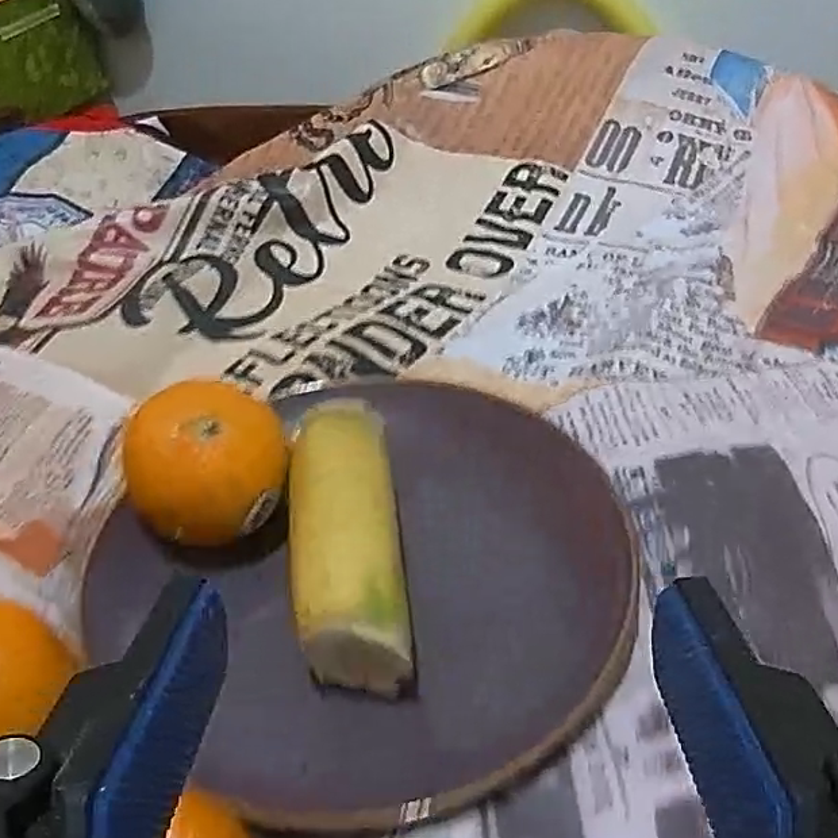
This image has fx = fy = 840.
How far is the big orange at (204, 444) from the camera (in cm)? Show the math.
Actual size ≈ 6.0 cm
Endpoints: (204, 380), (204, 545)
Apparent size = 545 - 380 = 165 px
Distance from the camera = focal length · actual size / apparent size = 840 · 6.0 / 165 = 30.5 cm
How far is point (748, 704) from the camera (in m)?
0.08
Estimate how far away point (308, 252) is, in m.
0.53
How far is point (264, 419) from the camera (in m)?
0.30
